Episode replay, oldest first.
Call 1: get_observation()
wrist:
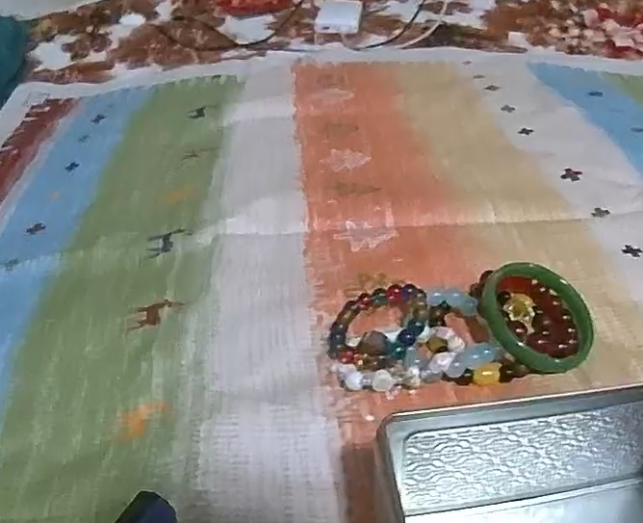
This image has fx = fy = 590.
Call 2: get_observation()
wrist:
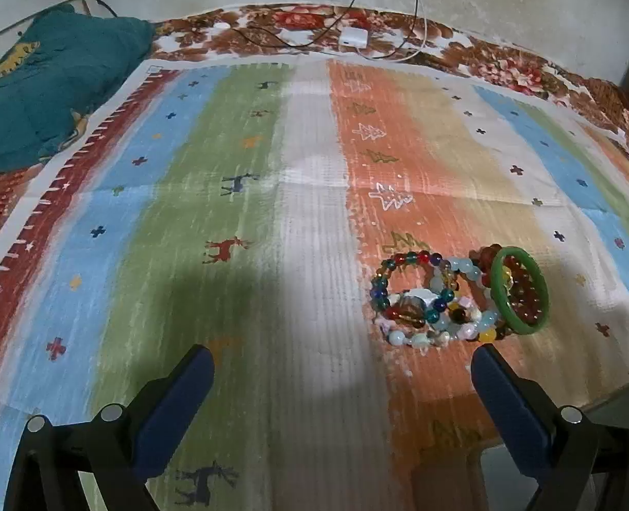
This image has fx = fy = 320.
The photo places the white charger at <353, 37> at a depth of 652 mm.
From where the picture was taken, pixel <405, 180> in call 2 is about 303 mm away.
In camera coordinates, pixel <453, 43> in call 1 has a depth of 821 mm.
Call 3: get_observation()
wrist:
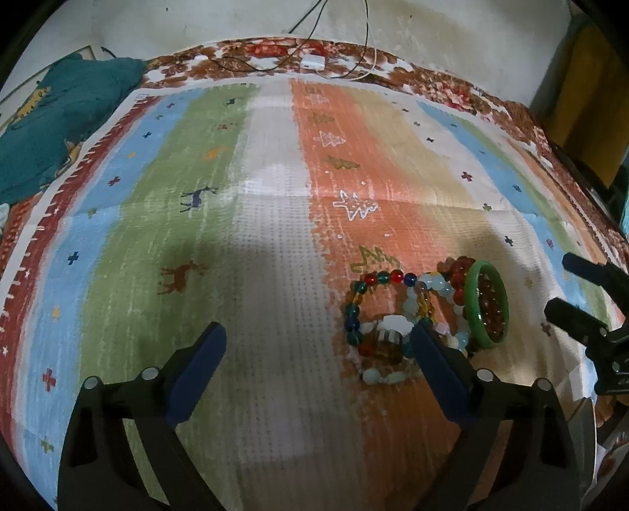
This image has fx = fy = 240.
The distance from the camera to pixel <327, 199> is 211 mm.
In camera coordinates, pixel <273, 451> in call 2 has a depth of 143 mm.
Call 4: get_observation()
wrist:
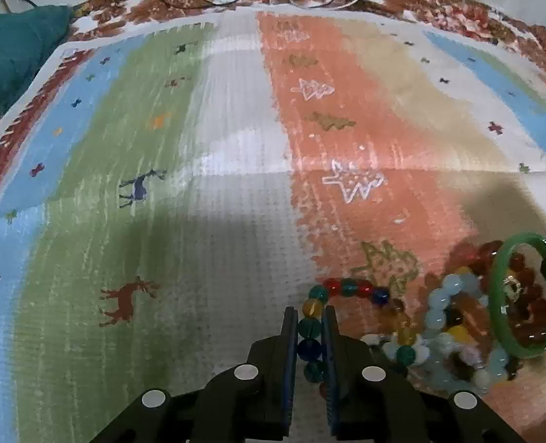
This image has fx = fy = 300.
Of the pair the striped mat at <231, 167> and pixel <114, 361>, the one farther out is the striped mat at <231, 167>.
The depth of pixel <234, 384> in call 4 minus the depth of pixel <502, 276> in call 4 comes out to -46 mm.
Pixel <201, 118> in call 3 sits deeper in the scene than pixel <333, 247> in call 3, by 107 mm.
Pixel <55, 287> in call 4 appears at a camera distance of 142 mm.
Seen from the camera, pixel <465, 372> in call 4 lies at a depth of 106 mm.
